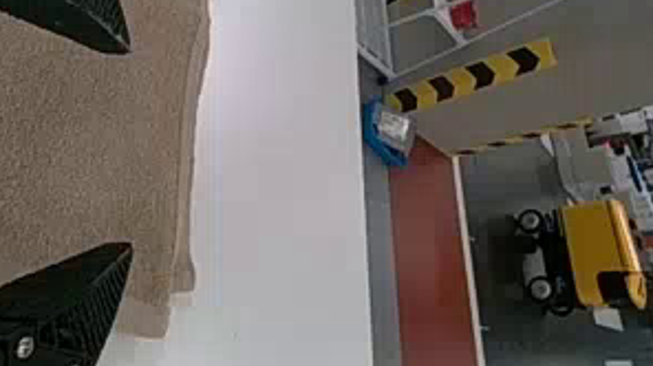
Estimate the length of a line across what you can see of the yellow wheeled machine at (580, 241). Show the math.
True span ≈ 72.6 cm
Opposite edges: (576, 206), (588, 306)
Span in the image = √((588 - 576)² + (306 - 206)²) = 101 px
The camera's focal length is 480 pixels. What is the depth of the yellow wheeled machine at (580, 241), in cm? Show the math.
Depth = focal length × true span / span in the image = 480 × 72.6 / 101 = 345.0 cm
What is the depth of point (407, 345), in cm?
206.3
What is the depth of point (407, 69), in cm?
235.6
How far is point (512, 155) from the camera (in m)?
4.374
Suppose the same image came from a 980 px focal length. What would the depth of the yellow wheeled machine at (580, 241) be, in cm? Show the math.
Depth = focal length × true span / span in the image = 980 × 72.6 / 101 = 704.4 cm
